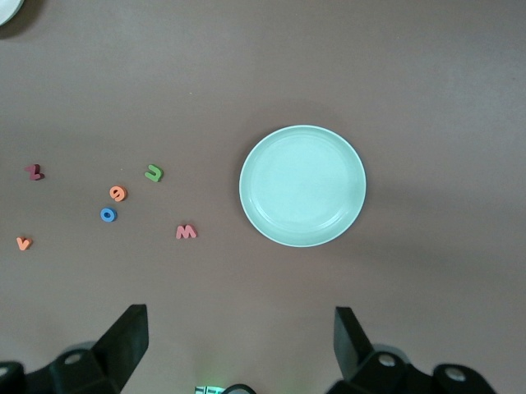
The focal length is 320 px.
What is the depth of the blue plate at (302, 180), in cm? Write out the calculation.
Real span ≈ 19.7 cm
Opposite edges: (239, 185), (365, 185)
Apparent span = 365 − 239 = 126 px
Depth = focal length × real span / apparent span = 320 × 19.7 / 126 = 50.0 cm
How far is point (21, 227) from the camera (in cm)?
57.9
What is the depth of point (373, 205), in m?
0.527
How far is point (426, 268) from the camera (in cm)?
55.3
